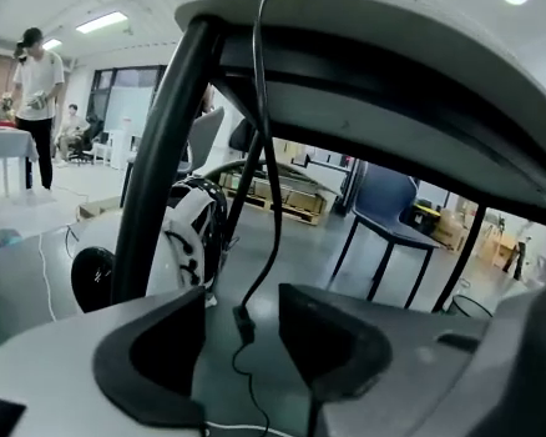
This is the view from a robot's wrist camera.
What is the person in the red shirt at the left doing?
The standing person at the left is wearing a white shirt, not a red one, and seems to be holding something.

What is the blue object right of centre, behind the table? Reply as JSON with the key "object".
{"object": "chair"}

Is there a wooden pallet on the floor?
Yes, in the background.

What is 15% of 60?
9

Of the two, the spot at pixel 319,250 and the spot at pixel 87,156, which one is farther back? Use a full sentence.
Of the spot at pixel 319,250 and the spot at pixel 87,156, the more distant from the viewpoint is the spot at pixel 87,156.

